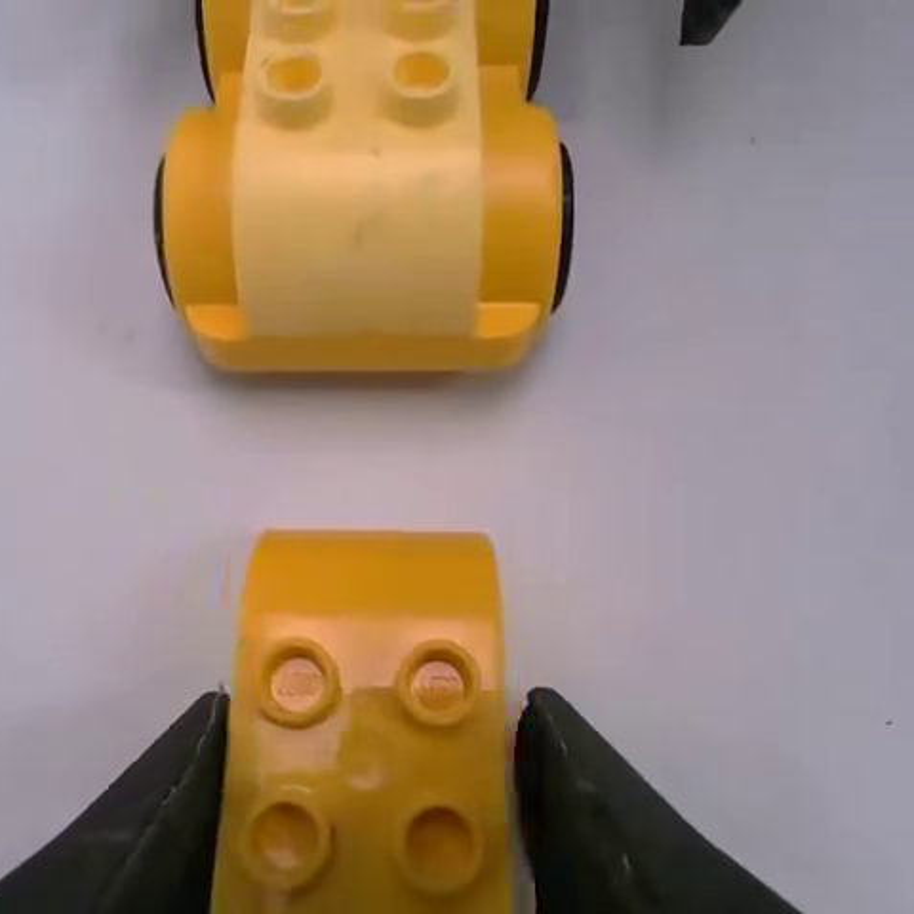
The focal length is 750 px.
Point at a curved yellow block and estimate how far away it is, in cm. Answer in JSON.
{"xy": [372, 589], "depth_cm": 8.8}
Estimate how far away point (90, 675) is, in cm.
10.7
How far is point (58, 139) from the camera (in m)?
0.149
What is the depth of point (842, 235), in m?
0.134
